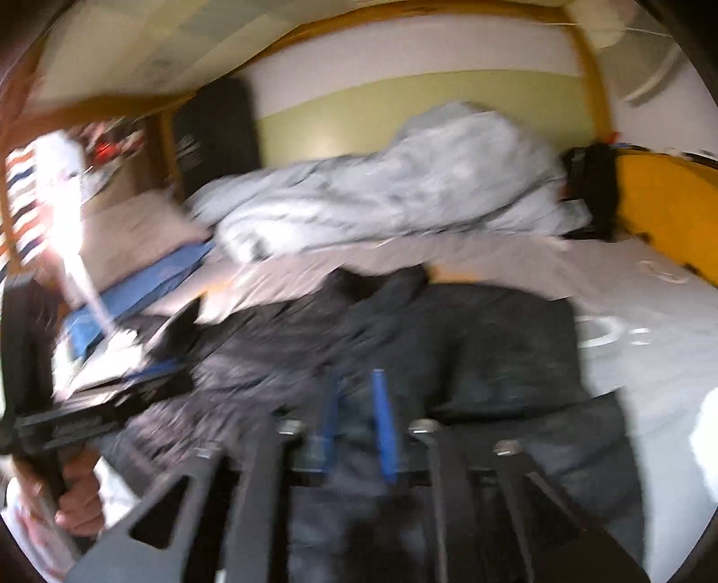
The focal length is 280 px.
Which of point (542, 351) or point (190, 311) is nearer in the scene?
point (542, 351)

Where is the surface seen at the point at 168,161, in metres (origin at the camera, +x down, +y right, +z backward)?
(-0.752, -1.005, -1.063)

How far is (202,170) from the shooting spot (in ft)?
3.472

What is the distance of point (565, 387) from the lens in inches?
6.98

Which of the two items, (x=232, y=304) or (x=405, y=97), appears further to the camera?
(x=405, y=97)

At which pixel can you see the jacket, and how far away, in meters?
(470, 350), 0.252 meters

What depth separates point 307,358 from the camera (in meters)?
0.309

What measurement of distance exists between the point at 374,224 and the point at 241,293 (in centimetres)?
37.2

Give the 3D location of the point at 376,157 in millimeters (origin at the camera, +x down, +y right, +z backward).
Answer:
(-433, 58, -738)

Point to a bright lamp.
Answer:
(62, 189)

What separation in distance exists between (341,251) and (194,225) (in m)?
0.670

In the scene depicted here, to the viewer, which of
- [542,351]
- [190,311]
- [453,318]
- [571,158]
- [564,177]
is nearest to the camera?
[542,351]

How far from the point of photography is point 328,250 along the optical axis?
731 mm

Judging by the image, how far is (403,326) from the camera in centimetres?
32.3

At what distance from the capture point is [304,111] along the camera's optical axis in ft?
3.016

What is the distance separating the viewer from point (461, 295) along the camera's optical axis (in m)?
0.333

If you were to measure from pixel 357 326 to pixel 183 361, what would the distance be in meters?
0.269

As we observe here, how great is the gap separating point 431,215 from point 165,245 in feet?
2.943

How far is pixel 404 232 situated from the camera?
0.683 meters
